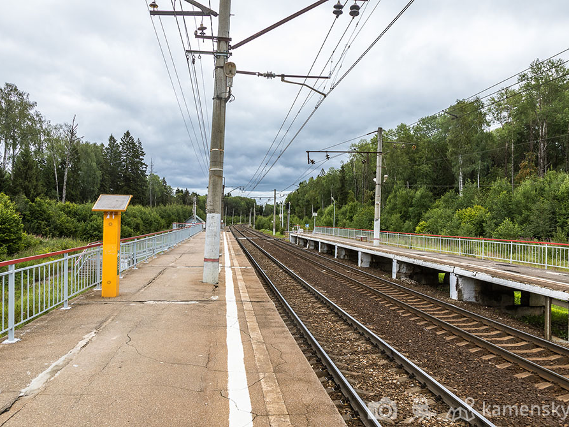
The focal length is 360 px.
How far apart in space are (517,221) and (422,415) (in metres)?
29.6

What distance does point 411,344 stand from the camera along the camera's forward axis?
21.0 ft

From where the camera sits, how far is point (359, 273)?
15795 mm

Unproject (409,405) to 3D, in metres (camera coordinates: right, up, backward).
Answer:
(1.42, -2.18, -4.12)

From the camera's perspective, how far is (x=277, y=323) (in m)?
6.69

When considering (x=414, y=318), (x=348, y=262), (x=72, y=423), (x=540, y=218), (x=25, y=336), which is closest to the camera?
(x=72, y=423)

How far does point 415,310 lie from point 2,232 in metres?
21.8

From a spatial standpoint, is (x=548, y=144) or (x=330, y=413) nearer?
(x=330, y=413)

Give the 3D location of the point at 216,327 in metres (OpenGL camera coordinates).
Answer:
(-1.13, -1.88, -5.93)

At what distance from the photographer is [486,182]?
43572 mm

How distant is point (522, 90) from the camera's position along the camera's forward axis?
35.1 metres

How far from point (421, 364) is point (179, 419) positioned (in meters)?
3.76

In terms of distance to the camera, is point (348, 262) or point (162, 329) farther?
point (348, 262)

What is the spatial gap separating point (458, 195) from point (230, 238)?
27526 millimetres

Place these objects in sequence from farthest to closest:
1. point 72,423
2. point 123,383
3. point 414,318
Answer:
point 414,318 > point 123,383 > point 72,423

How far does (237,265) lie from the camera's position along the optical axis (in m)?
15.9

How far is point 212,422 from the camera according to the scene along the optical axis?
3084 millimetres

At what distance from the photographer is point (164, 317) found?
6286 millimetres

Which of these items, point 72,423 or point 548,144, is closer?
point 72,423

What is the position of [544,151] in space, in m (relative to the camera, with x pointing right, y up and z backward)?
(25.52, 6.03, -35.85)

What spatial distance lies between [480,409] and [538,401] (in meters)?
0.91

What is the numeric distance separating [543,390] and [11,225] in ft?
81.0

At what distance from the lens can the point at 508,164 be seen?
4495cm
